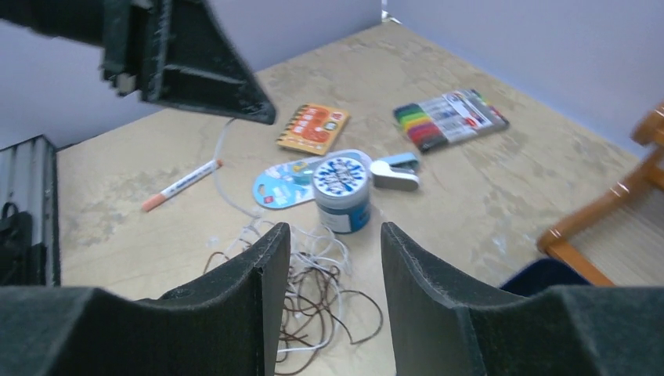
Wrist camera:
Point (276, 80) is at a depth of 64.5 centimetres.
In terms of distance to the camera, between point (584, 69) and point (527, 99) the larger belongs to point (527, 99).
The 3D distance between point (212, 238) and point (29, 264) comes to 23.4 centimetres.
